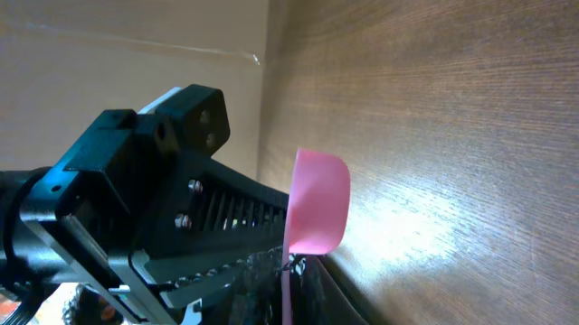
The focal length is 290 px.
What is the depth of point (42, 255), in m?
0.124
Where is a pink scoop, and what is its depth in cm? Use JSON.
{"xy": [318, 204], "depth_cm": 10.5}
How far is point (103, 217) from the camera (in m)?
0.112
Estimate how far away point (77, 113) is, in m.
0.699
